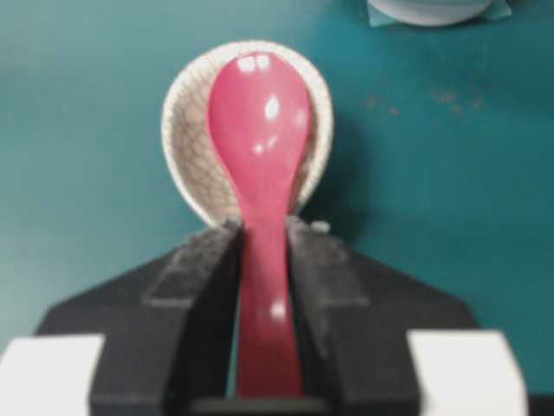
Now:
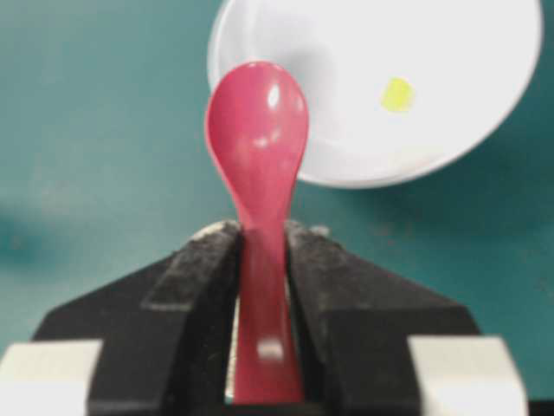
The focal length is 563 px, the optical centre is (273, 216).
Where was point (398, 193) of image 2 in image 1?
[466, 64]
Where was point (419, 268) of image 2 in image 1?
[498, 137]
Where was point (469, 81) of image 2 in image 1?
out of view
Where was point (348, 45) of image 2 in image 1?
out of view
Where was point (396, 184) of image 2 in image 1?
[464, 55]
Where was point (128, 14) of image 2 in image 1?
out of view
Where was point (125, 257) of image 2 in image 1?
[101, 111]
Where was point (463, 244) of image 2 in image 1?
[553, 116]
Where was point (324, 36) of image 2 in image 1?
out of view
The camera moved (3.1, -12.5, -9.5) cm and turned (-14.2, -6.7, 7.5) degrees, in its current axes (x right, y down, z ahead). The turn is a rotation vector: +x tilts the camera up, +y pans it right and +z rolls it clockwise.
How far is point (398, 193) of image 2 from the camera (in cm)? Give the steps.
In image 1: (466, 64)
Lens distortion: small
Corrected for the turn = (466, 64) rotated by (14.2, 6.7, -7.5) degrees = (535, -147)
Disparity in y = -147 - 193 = -340 px
Pixels from centre = -147 - 216 = -363 px
Depth = (focal length * move down - pixels from centre * move ahead) / disparity = (563 * (-12.5) - (-363) * (-9.5)) / (-340) = (-7037.5 - 3448.5) / (-340) = -10486 / (-340) = 30.8 cm
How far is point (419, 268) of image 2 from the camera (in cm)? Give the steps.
In image 1: (498, 137)
Lens distortion: small
Corrected for the turn = (498, 137) rotated by (14.2, 6.7, -7.5) degrees = (576, -61)
Disparity in y = -61 - 268 = -329 px
Pixels from centre = -61 - 216 = -277 px
Depth = (focal length * move down - pixels from centre * move ahead) / disparity = (563 * (-12.5) - (-277) * (-9.5)) / (-329) = (-7037.5 - 2631.5) / (-329) = -9669 / (-329) = 29.4 cm
